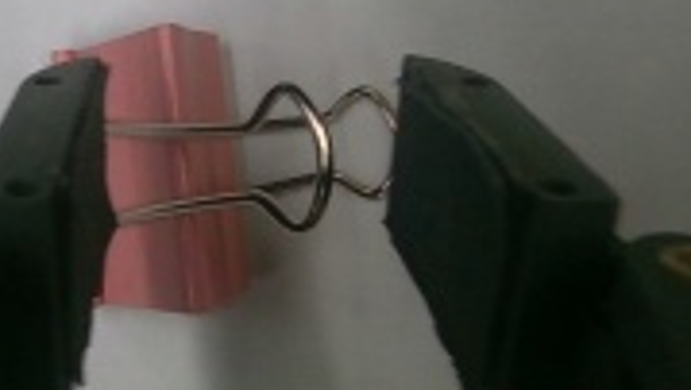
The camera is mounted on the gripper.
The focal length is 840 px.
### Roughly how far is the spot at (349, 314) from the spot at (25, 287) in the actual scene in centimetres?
Around 7.8 cm.

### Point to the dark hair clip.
I can't find the dark hair clip in this picture.

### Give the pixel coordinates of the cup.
I'd need a view that shows the cup, and this one doesn't.

